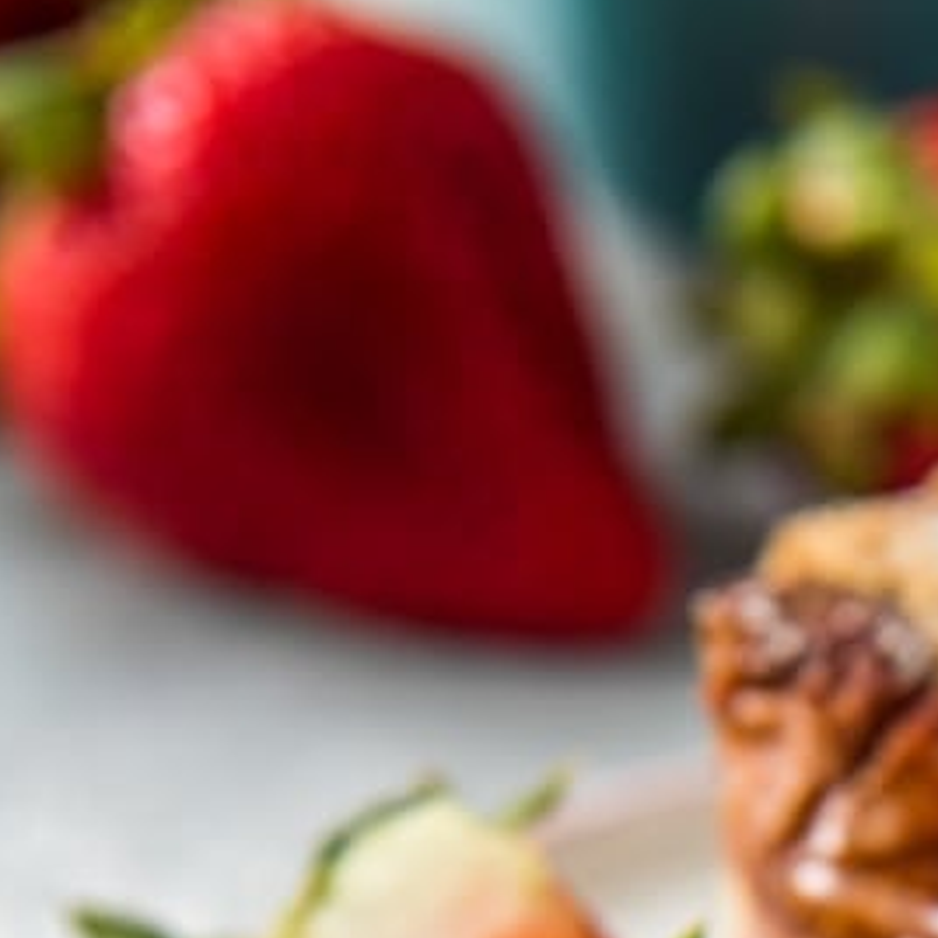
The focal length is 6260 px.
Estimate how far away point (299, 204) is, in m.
0.40
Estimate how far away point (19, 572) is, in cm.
43.0
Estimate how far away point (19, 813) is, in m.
0.40
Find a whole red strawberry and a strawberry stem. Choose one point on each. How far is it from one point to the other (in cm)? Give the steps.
Whole red strawberry: pixel (327, 330), depth ≈ 40.9 cm
Strawberry stem: pixel (862, 281), depth ≈ 41.4 cm
Offset in the image plane ≈ 3.5 cm
Depth offset = 41.4 - 40.9 = 0.5 cm
Distance = √(offset in the image plane² + depth offset²) = √(3.5² + 0.5²) = 3.5 cm
